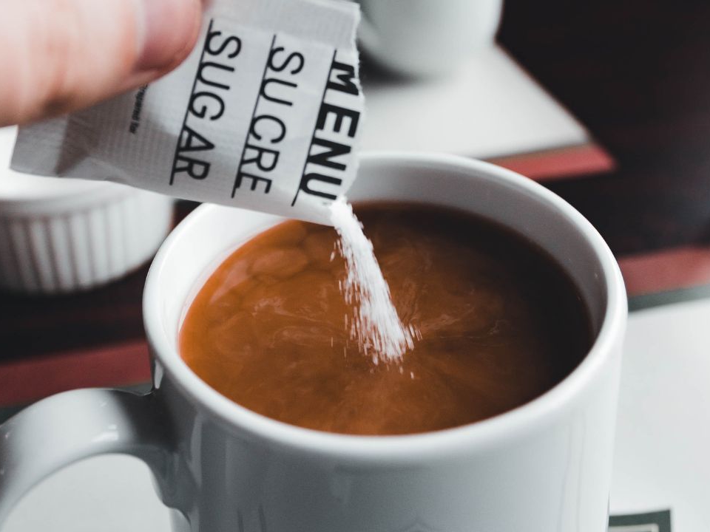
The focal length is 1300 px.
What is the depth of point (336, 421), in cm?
24.6
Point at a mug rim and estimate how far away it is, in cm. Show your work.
Position in the image: (419, 440)
Edges: (154, 383), (623, 314)
Span in the image = √((623 − 154)² + (383 − 314)²) = 474 px
Physical span ≈ 8.2 cm
Depth = focal length × physical span ÷ span in the image = 1300 × 8.2 ÷ 474 = 22.5 cm
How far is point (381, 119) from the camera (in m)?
0.475
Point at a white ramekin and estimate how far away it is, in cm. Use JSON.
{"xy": [42, 219], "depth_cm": 37.2}
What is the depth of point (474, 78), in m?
0.502
